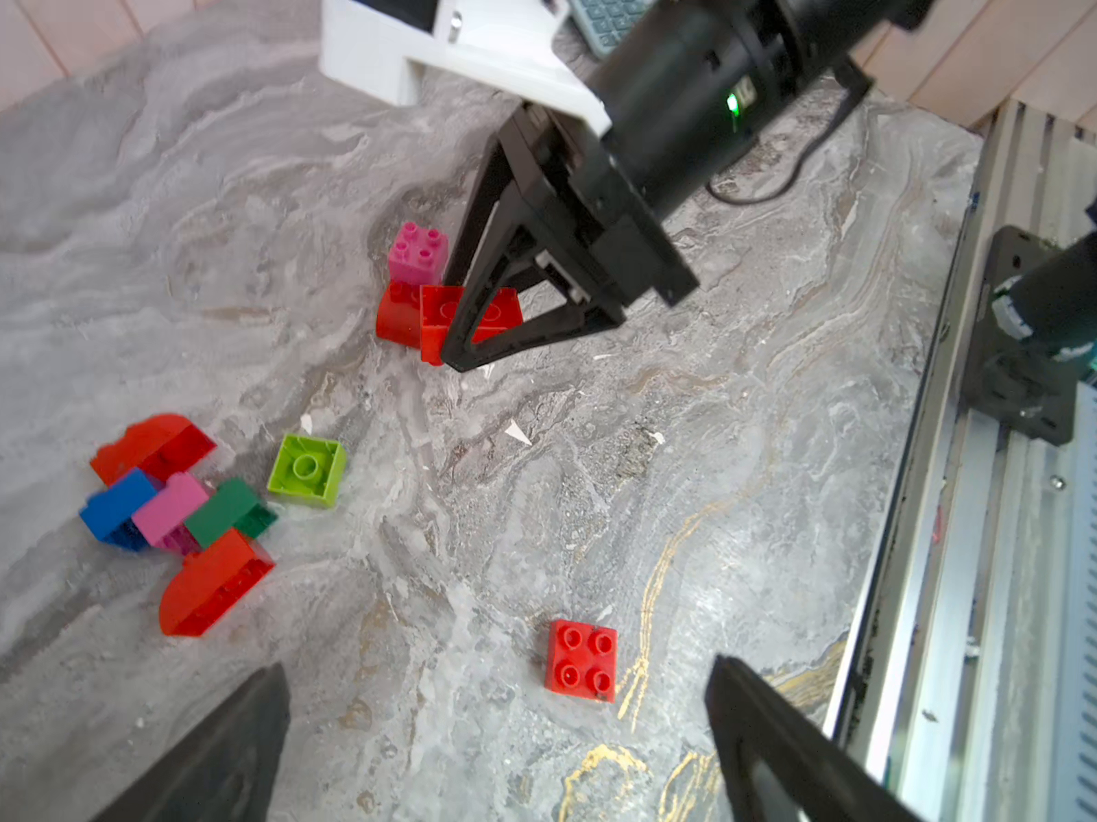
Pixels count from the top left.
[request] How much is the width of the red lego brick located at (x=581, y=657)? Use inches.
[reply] 1.4 inches.
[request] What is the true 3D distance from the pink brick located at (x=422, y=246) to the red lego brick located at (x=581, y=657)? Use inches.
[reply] 9.6 inches.
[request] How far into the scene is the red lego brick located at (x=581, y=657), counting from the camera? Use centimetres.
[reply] 22.9 centimetres.
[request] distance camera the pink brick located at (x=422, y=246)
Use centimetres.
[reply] 29.8 centimetres.
